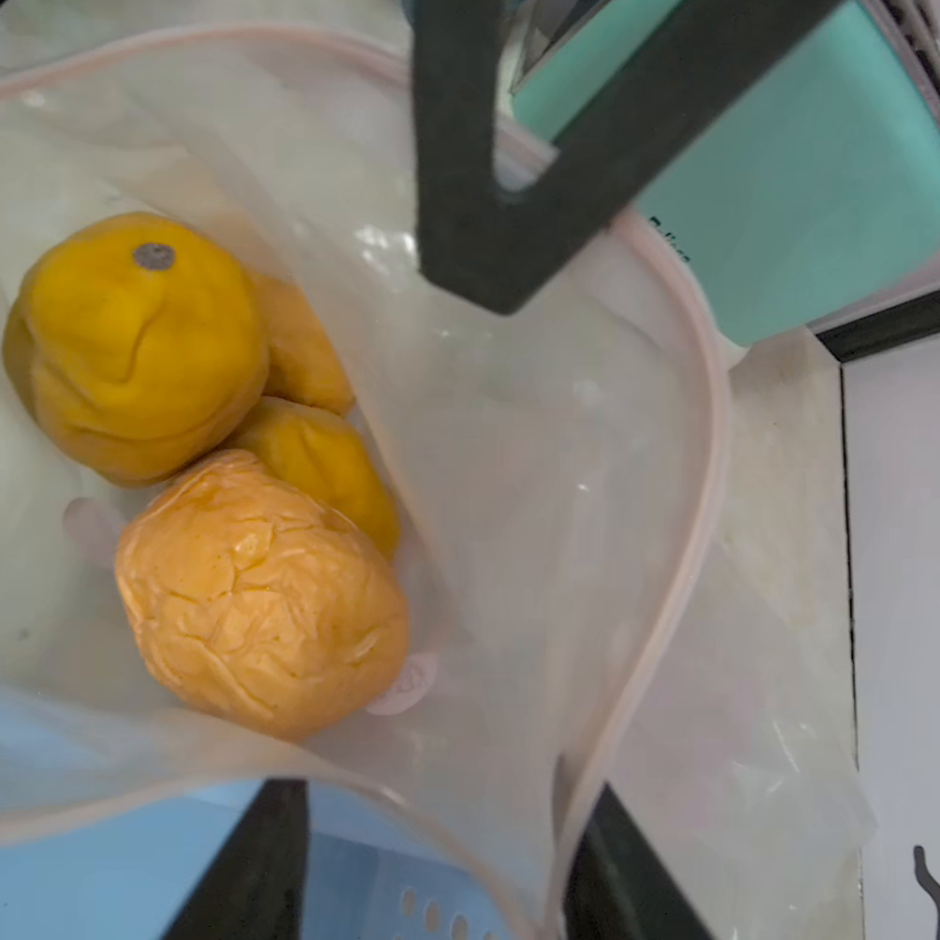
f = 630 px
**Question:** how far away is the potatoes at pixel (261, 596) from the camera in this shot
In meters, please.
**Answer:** Depth: 0.159 m.

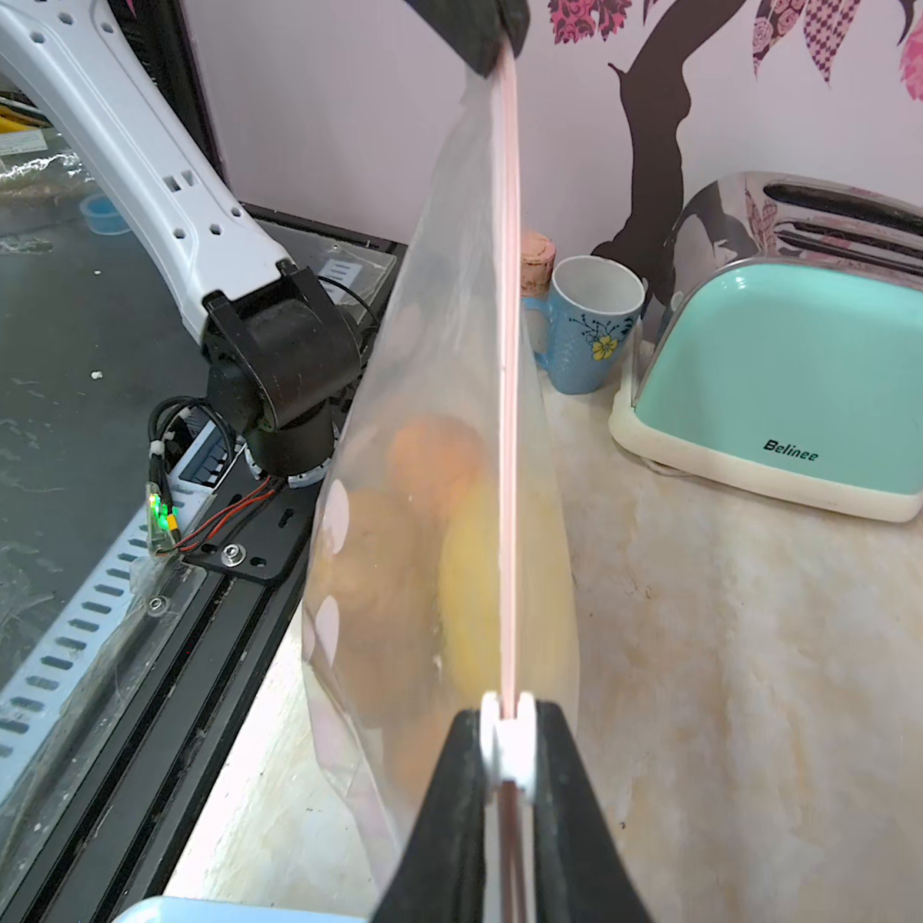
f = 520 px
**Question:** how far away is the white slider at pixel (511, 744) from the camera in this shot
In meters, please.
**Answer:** Depth: 0.083 m.

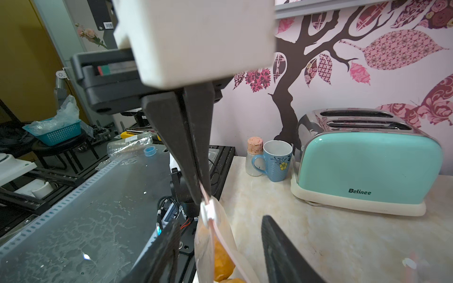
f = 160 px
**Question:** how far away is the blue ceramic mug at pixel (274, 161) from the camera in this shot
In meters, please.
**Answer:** Depth: 0.452 m.

